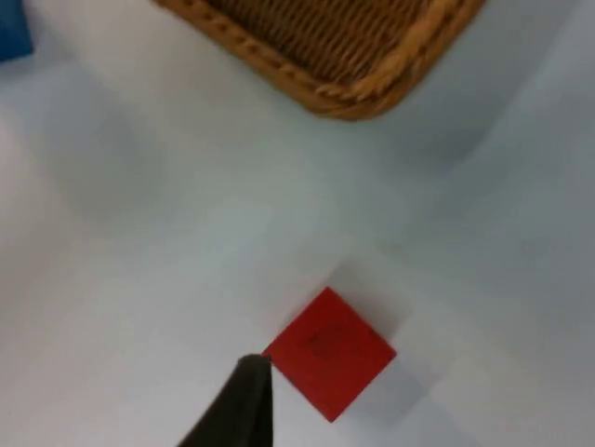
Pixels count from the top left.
Query: How far away does the wicker basket at pixel (348, 58) sit from the point where this was shot (mm)? No need to be exact. Spell it out.
Result: Three hundred forty-seven millimetres
Query: Give me the width of the red cube at pixel (329, 353), please. I need it in mm. No need to be exact. Spell it out.
Result: Forty-seven millimetres
Query: depth of the red cube at pixel (329, 353)
I need it in mm. No need to be exact. Spell it out.
Result: Two hundred eighty-three millimetres
